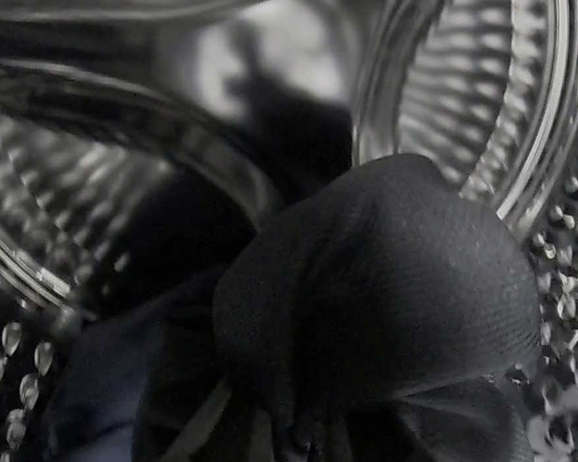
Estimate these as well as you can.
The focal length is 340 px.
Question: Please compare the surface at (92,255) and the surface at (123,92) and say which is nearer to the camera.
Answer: surface at (123,92)

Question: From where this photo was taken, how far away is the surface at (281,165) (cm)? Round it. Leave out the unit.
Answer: 18

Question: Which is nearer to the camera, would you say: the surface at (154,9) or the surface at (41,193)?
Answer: surface at (154,9)

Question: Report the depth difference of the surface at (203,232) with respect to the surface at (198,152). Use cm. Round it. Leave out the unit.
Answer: 3

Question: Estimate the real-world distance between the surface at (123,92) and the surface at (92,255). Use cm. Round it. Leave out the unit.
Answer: 12

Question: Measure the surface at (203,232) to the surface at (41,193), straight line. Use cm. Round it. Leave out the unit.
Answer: 11

